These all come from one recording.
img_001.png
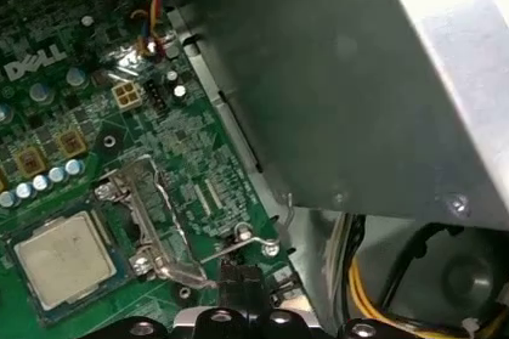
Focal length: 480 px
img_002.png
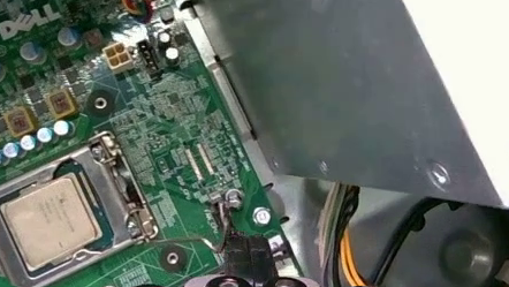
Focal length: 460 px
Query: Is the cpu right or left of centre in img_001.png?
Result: Left
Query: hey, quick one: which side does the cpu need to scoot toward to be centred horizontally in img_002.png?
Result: Right
